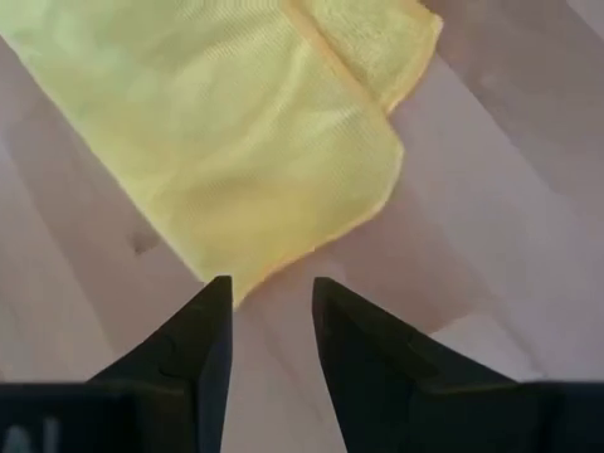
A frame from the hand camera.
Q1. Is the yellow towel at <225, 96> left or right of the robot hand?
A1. left

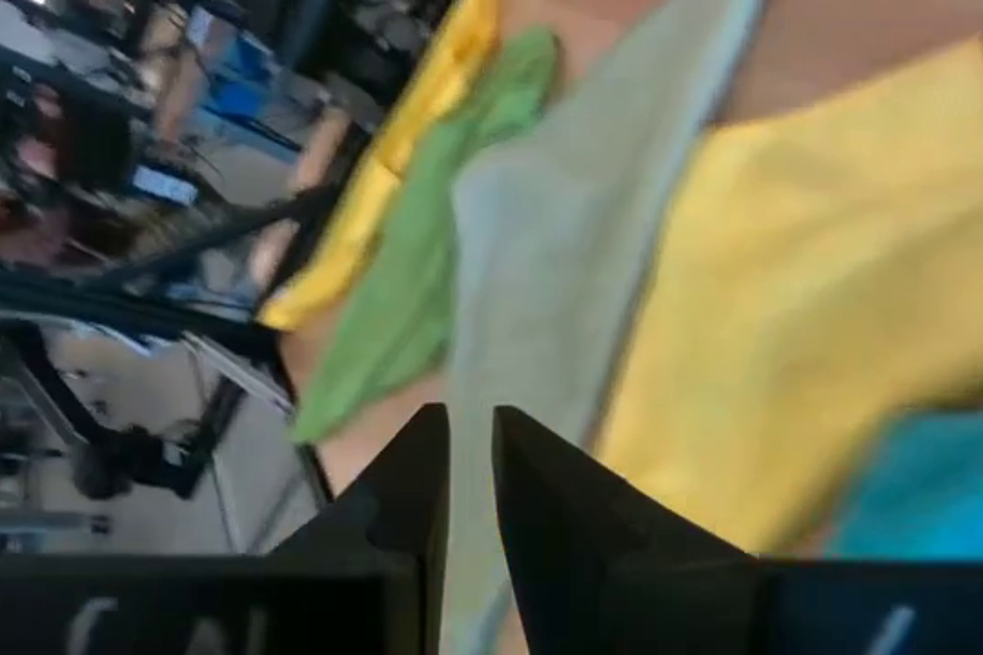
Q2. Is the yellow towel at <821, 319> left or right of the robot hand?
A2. right

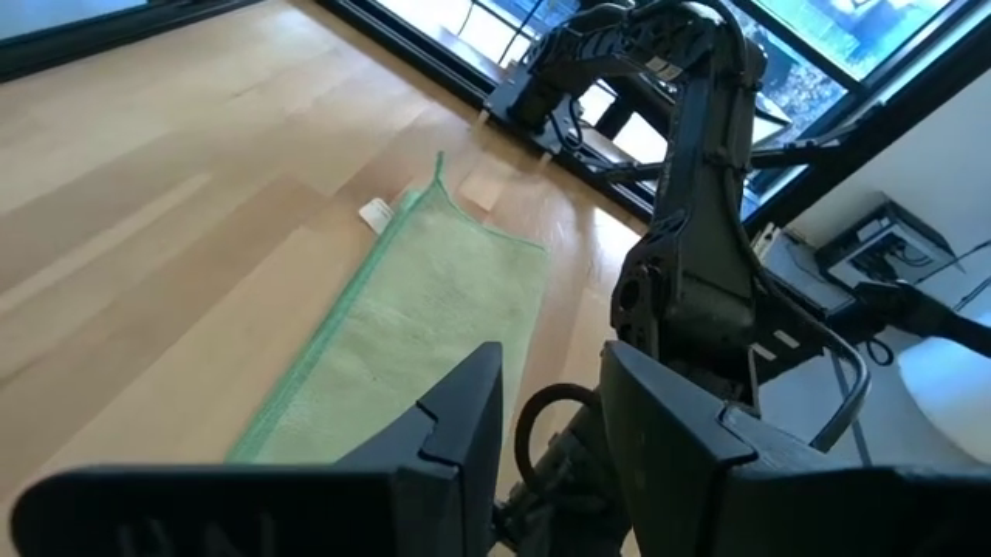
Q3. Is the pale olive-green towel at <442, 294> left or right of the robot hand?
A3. left

